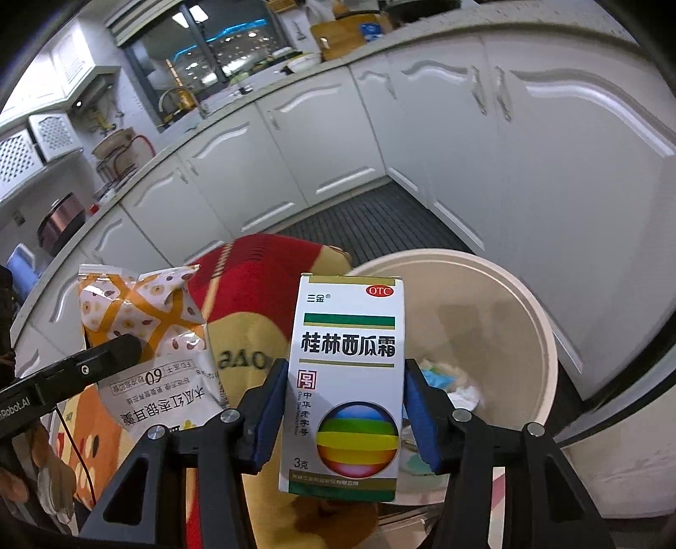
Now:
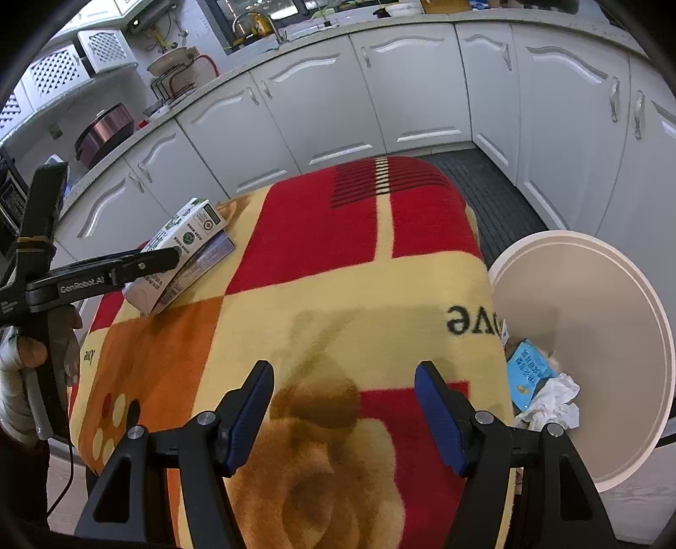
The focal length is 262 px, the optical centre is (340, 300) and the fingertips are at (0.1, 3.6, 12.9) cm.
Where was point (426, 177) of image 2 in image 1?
[250, 253]
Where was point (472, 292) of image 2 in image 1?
[238, 340]
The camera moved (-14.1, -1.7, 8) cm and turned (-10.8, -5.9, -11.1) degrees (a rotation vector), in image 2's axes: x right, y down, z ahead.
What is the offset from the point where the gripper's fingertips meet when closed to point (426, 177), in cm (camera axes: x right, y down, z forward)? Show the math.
In image 1: (250, 253)
Lens distortion: too large to triangulate
Estimated depth ≈ 20.6 cm
Right of the camera ≈ 7.7 cm
Down from the camera ≈ -11.0 cm
From the fingertips = (right, down, depth) - fingertips = (7.7, -11.0, 20.6) - (0.1, 3.6, 12.9) = (7.6, -14.6, 7.7) cm
Would closing now pinch that exact spot? no
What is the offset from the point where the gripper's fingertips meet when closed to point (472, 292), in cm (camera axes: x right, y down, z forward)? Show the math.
In image 1: (238, 340)
Lens distortion: too large to triangulate
Estimated depth ≈ 13.6 cm
Right of the camera ≈ 7.6 cm
Down from the camera ≈ -0.4 cm
From the fingertips = (right, down, depth) - fingertips = (7.6, -0.4, 13.6) - (0.1, 3.6, 12.9) = (7.5, -4.0, 0.7) cm
Would closing now pinch that exact spot? no
